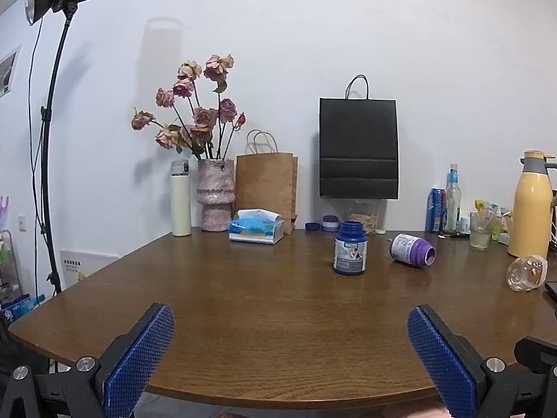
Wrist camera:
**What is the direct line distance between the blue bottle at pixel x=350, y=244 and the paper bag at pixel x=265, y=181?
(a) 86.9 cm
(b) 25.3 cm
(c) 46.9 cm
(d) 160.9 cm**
(c)

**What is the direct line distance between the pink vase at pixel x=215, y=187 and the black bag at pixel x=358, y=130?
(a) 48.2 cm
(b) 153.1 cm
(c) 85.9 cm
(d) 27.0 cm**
(a)

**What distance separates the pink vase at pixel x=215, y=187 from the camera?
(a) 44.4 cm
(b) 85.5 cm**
(b)

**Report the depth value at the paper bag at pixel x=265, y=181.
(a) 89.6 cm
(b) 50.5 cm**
(a)

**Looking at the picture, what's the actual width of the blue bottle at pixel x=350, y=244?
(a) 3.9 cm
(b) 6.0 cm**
(b)

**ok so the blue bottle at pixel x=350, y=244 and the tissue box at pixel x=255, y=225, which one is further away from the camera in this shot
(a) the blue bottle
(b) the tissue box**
(b)

